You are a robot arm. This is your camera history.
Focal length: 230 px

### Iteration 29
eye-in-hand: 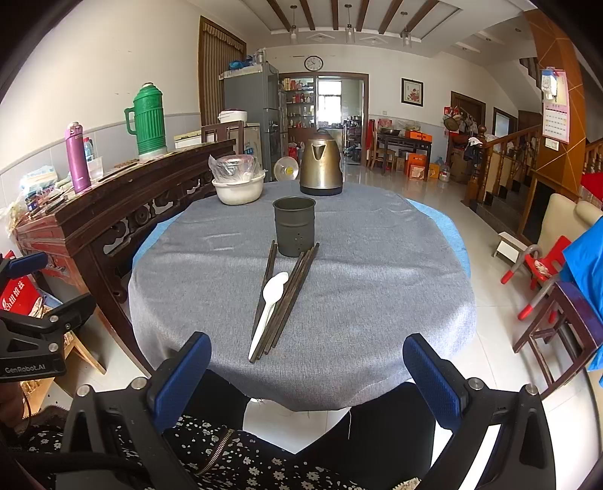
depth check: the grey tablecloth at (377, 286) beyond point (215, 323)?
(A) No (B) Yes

B


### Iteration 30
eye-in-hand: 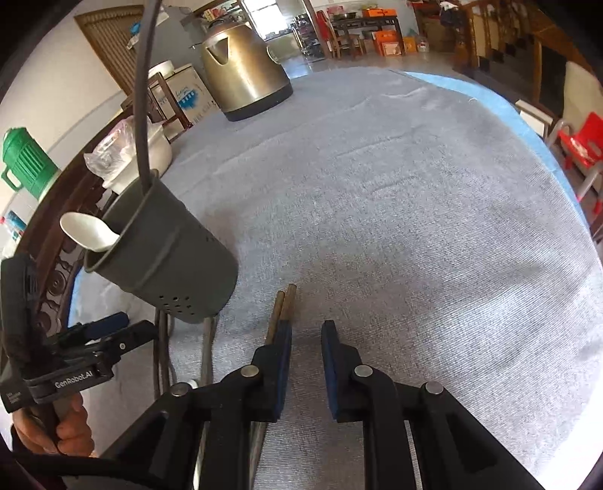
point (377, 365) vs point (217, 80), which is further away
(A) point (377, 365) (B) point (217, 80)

B

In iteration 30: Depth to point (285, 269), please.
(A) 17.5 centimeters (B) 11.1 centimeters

A


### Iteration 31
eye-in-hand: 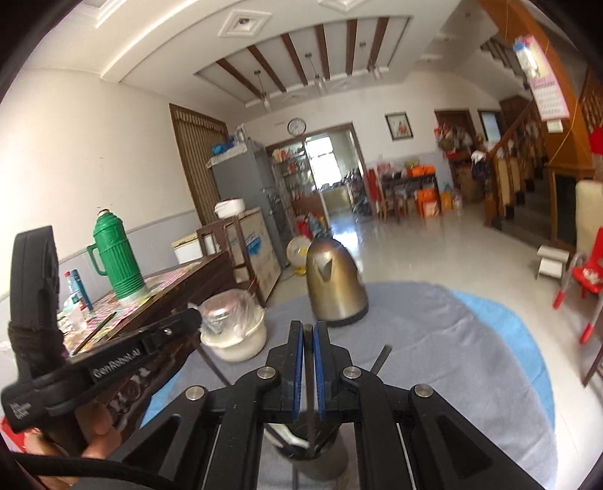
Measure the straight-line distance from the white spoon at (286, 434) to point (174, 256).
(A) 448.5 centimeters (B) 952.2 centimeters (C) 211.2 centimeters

C

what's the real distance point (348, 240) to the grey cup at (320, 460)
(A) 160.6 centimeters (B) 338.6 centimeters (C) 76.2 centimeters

B


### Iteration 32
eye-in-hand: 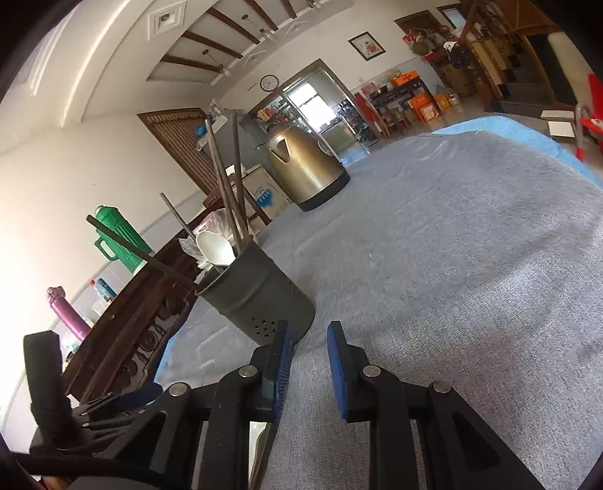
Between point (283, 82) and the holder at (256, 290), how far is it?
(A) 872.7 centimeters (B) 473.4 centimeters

B

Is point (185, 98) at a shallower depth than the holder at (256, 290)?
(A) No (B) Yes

A

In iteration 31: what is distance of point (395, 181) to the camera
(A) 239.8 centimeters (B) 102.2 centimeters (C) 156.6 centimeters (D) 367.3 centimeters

D

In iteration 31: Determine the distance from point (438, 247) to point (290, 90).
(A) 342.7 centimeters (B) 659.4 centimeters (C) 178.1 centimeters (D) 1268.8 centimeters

A

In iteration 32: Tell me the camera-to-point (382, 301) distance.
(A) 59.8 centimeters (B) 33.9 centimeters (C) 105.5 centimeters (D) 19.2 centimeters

D

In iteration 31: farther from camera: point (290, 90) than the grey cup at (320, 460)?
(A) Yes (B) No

A

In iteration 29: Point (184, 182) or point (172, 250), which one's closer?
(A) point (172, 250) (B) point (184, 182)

A

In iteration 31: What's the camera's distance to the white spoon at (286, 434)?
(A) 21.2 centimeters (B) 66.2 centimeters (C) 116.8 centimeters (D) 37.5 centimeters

A

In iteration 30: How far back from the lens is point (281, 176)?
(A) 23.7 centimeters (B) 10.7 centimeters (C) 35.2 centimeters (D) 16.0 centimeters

A

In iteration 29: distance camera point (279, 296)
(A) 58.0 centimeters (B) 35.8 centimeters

B

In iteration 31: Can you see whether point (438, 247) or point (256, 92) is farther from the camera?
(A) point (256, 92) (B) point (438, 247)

A

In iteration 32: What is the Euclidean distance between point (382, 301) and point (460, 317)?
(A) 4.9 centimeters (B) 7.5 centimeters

B

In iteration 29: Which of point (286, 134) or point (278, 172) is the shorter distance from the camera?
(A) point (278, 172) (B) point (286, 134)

A

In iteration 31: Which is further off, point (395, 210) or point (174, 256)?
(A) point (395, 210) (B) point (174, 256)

A

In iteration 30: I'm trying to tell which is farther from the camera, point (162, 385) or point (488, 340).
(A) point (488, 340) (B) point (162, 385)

B

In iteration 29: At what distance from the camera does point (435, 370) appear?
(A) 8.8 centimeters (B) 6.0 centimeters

A

